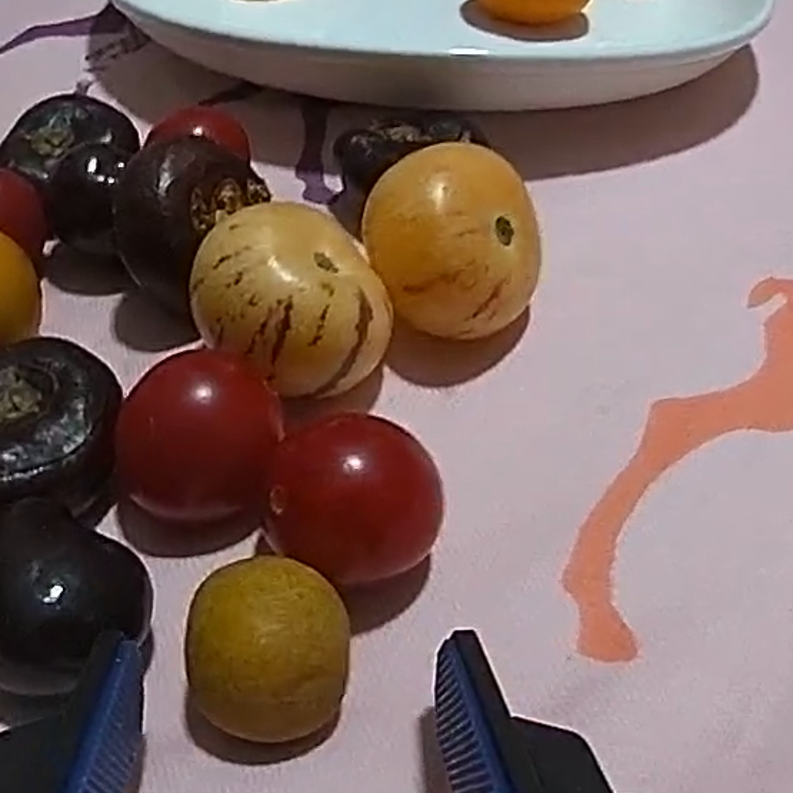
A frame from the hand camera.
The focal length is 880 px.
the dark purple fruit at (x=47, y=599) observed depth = 12.8 cm
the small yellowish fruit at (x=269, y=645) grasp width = 2.5 cm
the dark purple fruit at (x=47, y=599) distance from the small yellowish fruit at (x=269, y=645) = 3.5 cm
